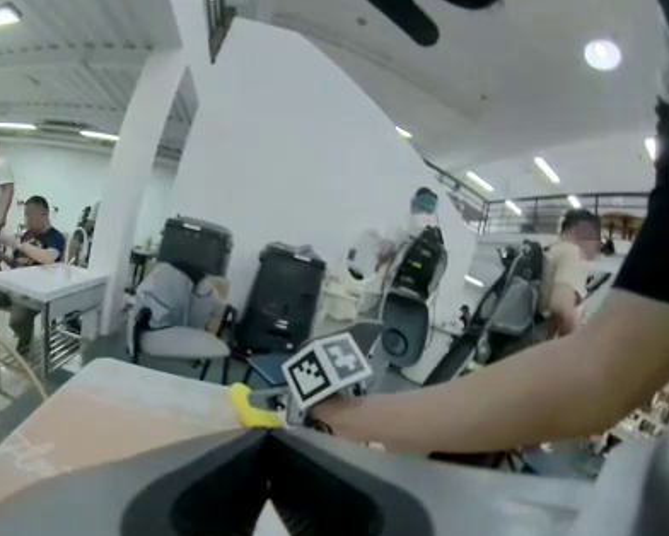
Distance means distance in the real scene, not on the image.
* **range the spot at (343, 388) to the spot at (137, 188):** 2.0 metres.
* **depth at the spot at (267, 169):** 2.6 metres.
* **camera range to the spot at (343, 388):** 0.3 metres.
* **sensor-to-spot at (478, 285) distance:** 7.4 metres.
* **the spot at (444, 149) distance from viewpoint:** 7.7 metres.
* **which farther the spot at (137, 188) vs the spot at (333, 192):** The spot at (333, 192).
